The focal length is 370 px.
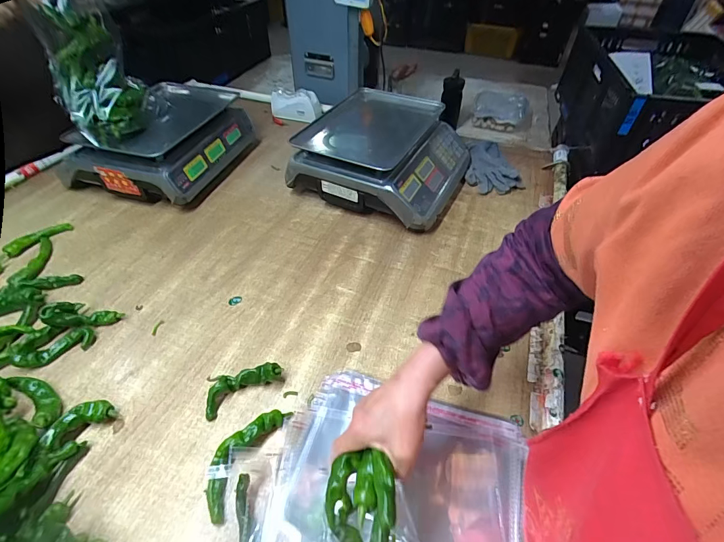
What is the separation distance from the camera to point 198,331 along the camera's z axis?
0.59 meters

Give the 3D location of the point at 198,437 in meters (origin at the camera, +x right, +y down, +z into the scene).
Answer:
(-0.212, 0.215, 0.478)

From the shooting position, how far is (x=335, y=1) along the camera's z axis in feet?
3.39

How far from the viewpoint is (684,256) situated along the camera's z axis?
0.20m

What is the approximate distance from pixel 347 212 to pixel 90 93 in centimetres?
56.6

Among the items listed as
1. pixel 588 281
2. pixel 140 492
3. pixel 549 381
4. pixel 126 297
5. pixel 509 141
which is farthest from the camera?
pixel 509 141

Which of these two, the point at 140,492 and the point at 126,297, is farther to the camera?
the point at 126,297

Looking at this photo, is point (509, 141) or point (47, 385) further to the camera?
point (509, 141)

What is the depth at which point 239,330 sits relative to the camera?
594 mm

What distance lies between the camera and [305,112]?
1142mm

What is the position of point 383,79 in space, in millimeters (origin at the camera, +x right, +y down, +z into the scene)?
(95, -847, 1635)

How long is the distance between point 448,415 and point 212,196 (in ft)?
2.30

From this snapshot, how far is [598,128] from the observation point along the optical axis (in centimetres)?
93.5

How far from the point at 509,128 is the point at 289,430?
3.828 ft

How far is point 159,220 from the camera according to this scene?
2.625ft

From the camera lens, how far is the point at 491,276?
37.6 cm

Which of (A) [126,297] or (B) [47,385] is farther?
(A) [126,297]

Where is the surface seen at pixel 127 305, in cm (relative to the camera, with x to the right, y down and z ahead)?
(-40.3, 5.9, 63.4)

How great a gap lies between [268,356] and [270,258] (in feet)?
0.72

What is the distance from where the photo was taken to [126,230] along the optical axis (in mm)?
779

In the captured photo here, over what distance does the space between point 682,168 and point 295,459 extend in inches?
18.19

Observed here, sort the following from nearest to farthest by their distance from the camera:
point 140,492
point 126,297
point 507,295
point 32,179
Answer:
point 507,295 < point 140,492 < point 126,297 < point 32,179

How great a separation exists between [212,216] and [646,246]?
780mm
